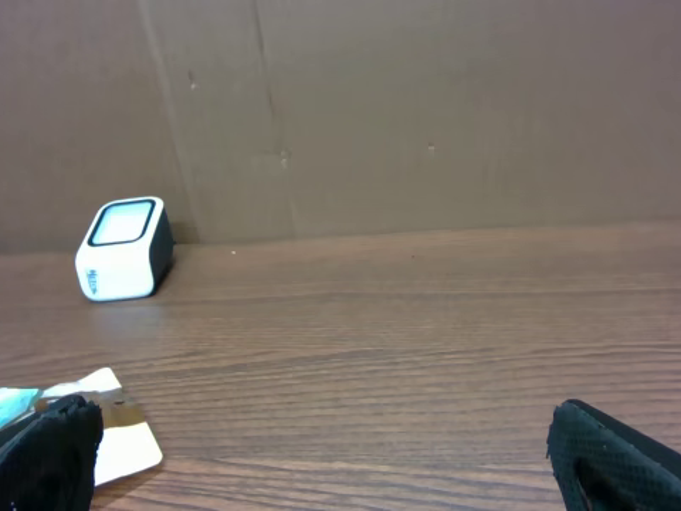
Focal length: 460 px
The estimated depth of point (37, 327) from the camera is 20.2 inches.
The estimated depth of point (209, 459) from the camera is 12.6 inches.
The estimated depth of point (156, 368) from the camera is 16.5 inches.
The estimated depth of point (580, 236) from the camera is 22.0 inches.
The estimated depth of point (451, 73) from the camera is 21.0 inches.
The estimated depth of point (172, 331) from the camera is 18.6 inches.
